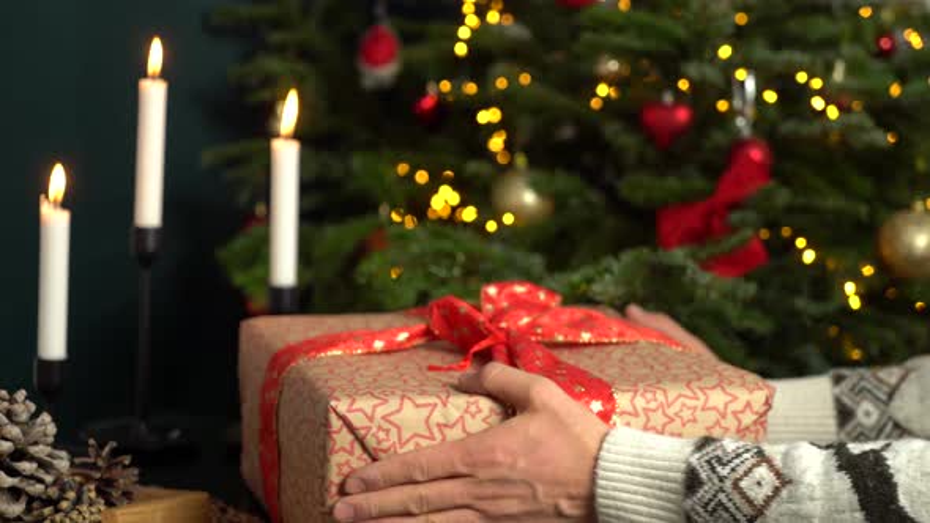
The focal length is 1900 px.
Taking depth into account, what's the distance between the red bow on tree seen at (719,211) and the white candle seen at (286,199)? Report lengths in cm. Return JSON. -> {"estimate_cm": 53}
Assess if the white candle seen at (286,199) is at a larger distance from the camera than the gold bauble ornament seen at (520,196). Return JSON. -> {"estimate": false}
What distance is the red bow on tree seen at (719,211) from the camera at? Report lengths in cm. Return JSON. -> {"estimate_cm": 207}
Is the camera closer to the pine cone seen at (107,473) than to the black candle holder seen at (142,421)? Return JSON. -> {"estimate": true}
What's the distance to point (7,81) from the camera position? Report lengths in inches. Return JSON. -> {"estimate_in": 90}
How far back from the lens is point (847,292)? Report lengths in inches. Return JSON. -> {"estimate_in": 82}
